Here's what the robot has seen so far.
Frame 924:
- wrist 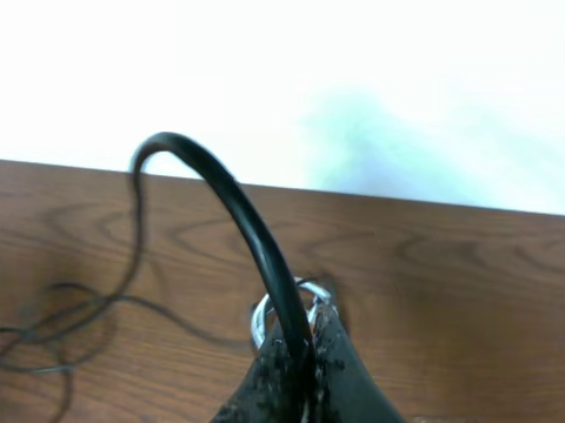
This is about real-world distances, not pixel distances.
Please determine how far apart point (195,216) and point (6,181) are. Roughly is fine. 33cm
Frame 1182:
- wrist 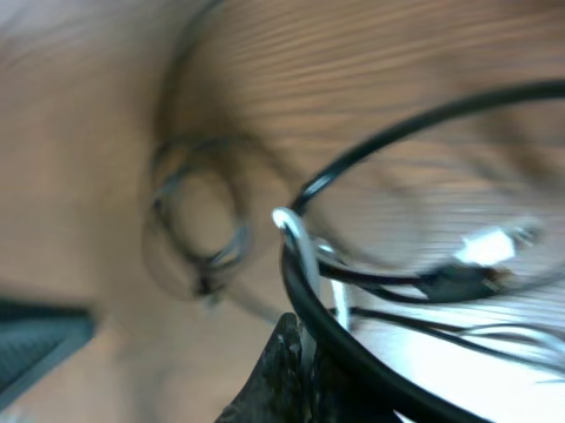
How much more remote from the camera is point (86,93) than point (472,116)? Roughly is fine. 25cm
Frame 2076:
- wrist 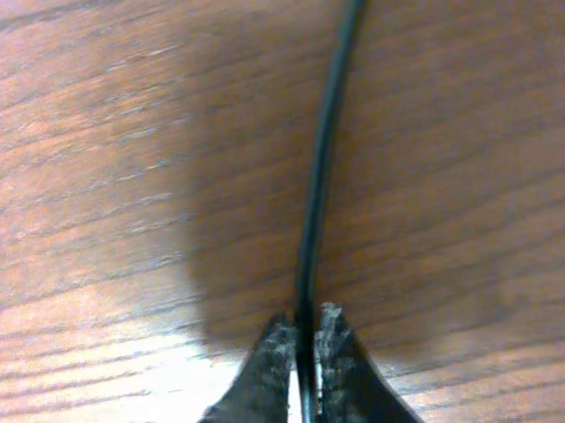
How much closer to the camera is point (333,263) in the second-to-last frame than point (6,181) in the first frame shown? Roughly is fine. 35cm
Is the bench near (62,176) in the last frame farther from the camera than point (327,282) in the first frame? nope
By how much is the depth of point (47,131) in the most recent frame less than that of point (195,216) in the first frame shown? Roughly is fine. 48cm
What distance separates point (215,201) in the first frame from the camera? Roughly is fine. 60cm
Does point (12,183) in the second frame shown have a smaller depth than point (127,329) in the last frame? nope
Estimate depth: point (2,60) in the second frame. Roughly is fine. 60cm
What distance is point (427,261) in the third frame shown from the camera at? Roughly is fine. 10cm
